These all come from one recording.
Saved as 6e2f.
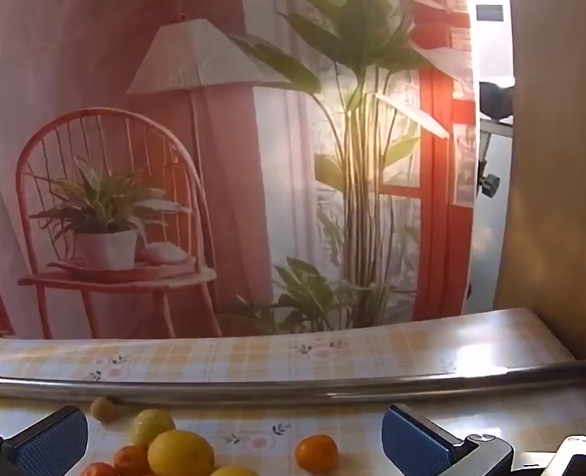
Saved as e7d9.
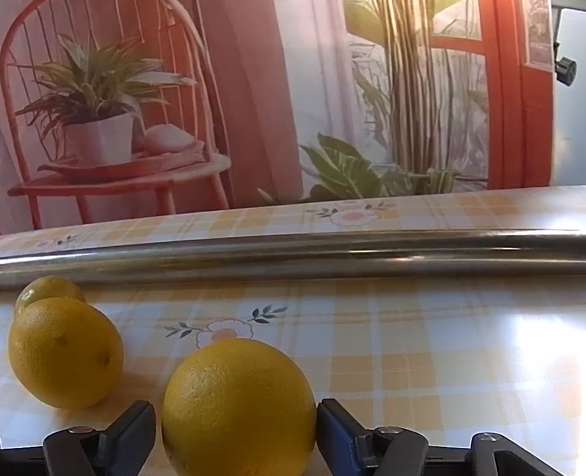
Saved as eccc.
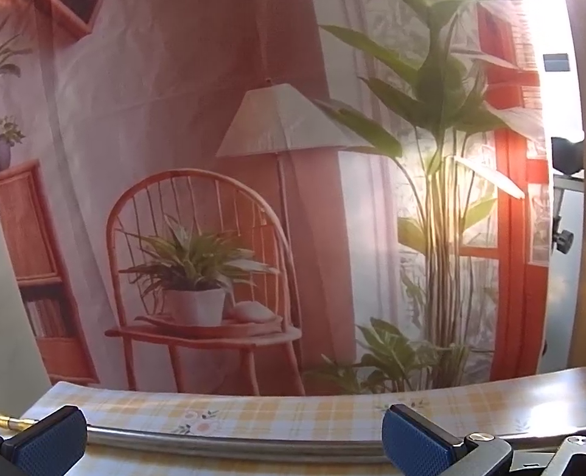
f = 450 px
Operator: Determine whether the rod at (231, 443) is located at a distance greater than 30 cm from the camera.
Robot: Yes.
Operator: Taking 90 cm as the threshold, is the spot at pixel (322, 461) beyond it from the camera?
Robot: No.
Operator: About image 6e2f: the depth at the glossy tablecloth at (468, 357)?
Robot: Maybe 52.6 cm.
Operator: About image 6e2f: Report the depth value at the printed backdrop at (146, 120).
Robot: It's roughly 76.9 cm from the lens.
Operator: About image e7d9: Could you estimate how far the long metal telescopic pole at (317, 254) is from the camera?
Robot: 27.0 cm or so.
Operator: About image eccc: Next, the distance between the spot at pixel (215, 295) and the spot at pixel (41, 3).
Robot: Roughly 77.8 cm.
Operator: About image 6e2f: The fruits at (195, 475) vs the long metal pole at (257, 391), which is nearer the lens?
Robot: Pretty sure it's the fruits.
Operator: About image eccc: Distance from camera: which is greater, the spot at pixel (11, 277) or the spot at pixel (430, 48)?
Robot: The spot at pixel (11, 277) sits farther back.
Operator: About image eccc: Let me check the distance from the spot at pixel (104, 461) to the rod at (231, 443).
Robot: Looks like 17.7 cm.
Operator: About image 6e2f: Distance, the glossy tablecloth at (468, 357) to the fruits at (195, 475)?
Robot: Roughly 35.9 cm in a straight line.
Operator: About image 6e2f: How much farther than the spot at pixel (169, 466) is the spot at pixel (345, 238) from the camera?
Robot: 49.2 cm farther.
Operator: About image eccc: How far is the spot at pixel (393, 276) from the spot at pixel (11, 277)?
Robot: Somewhere around 111.2 cm.
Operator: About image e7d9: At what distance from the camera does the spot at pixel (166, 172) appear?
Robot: Somewhere near 72.6 cm.
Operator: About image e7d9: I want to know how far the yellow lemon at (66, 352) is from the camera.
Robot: I'd say 17.7 cm.
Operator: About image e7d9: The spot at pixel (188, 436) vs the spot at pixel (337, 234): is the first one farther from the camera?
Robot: No.
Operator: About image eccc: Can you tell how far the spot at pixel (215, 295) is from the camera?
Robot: The depth is 92.1 cm.
